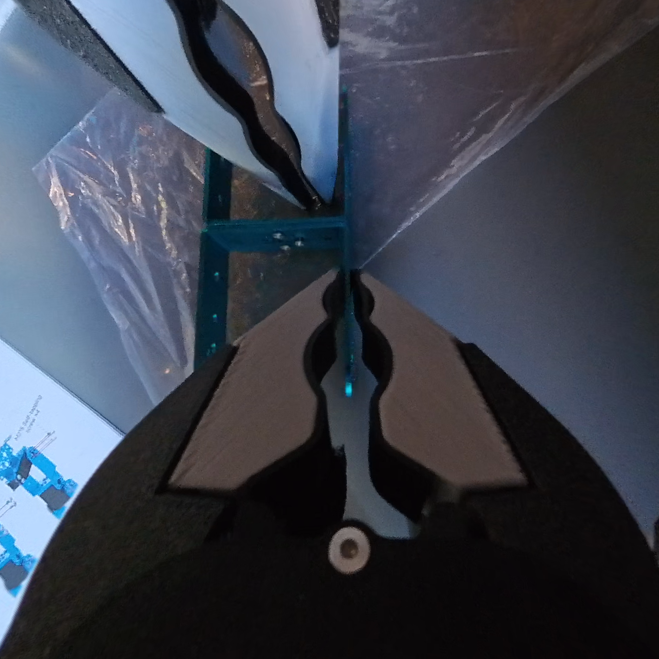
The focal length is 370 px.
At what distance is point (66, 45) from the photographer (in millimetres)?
109

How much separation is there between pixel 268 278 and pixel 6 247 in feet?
0.550

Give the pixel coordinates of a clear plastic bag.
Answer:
(488, 56)

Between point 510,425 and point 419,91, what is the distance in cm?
15.2

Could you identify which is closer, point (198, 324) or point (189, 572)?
point (189, 572)

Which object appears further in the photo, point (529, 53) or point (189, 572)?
point (529, 53)

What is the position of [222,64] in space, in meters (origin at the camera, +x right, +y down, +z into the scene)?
(-0.037, -0.094, 0.129)

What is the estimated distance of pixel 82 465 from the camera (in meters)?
0.195

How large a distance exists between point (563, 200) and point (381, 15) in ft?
0.402

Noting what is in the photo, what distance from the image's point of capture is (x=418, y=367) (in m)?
0.088

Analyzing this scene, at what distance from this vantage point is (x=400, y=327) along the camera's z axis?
0.101 metres

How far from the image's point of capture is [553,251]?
0.136 m

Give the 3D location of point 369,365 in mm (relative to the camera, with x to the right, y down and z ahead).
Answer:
(13, 10, 112)

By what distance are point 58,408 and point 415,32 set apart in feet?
0.828

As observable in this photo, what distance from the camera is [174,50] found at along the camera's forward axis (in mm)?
108

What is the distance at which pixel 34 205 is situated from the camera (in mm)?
224

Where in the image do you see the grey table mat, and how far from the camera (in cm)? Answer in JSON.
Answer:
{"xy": [584, 345], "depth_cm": 13.1}

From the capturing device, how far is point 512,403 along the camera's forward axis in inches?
3.04
